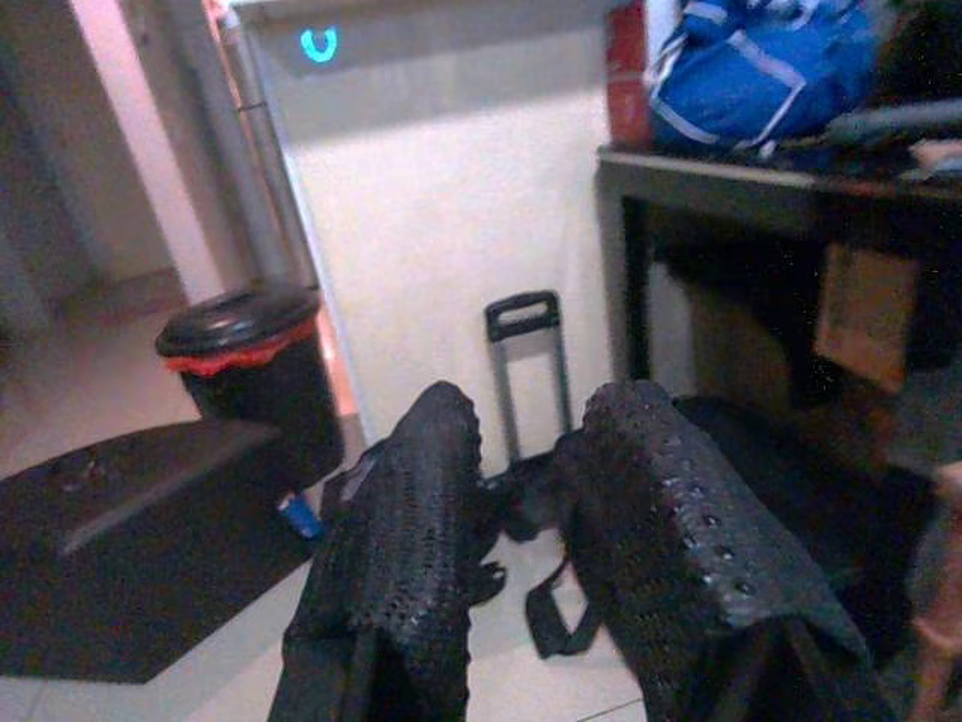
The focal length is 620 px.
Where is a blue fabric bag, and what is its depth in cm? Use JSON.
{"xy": [749, 74], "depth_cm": 76.4}
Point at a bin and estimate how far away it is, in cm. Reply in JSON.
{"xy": [242, 349], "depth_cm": 122.7}
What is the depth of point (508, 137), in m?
1.062
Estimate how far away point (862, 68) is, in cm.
78.8
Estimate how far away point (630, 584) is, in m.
0.070
